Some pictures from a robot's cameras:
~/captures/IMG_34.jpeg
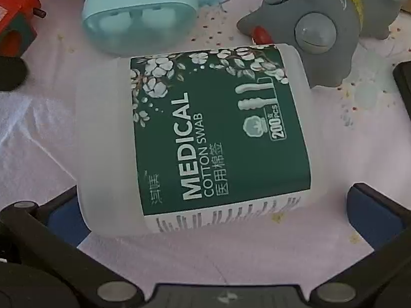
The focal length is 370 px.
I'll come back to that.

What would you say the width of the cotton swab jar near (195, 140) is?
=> 3 inches
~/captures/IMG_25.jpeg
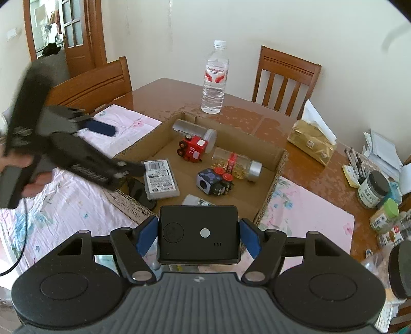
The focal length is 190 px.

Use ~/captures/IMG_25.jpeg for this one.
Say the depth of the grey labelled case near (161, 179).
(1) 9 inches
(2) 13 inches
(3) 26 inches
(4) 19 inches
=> 2
